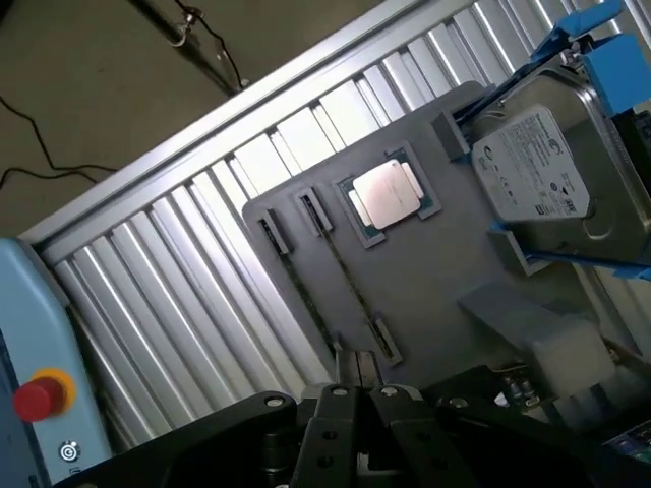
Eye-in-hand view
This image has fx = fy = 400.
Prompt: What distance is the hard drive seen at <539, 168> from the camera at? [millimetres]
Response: Roughly 211 millimetres.

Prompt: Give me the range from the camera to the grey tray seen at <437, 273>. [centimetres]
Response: About 30.9 centimetres from the camera.

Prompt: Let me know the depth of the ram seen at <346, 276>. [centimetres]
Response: 31.2 centimetres, roughly.

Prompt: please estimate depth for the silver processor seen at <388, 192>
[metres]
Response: Its depth is about 0.293 metres.

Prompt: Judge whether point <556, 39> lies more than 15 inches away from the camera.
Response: No

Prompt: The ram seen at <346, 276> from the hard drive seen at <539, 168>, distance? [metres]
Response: Close to 0.154 metres.

